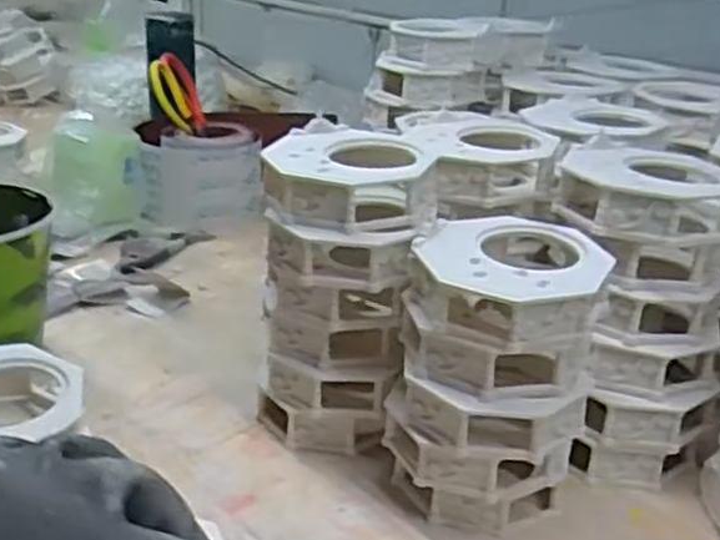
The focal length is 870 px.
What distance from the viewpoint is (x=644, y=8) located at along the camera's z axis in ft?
4.541

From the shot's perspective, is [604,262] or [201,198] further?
[201,198]

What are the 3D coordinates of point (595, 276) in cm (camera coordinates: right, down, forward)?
(14.3, 0.4, 53.3)

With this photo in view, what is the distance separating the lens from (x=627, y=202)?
1.899ft

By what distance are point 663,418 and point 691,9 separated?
36.35 inches

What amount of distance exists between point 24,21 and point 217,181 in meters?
0.929

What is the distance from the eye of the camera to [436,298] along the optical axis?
0.539m

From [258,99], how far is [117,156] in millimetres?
667

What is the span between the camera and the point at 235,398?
0.707 m

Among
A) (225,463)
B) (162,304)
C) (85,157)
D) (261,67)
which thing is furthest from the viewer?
(261,67)

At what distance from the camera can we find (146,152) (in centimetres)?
101.5

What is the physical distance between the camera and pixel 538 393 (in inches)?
21.15

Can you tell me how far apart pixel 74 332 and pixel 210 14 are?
5.218 feet

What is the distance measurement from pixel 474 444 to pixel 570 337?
89 mm

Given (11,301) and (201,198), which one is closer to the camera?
(11,301)

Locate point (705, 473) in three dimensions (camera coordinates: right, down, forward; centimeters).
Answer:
(24.1, 14.2, 61.8)

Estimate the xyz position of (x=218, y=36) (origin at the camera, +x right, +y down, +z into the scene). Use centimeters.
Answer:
(-36.1, -59.7, 221.5)

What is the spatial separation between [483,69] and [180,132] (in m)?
0.385

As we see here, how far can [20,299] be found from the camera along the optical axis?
69.2cm

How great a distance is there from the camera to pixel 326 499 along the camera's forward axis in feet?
2.008

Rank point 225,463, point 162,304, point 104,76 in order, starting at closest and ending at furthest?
point 225,463
point 162,304
point 104,76

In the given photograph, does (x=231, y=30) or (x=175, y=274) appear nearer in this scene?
(x=175, y=274)

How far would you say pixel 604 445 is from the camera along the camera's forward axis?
24.61 inches
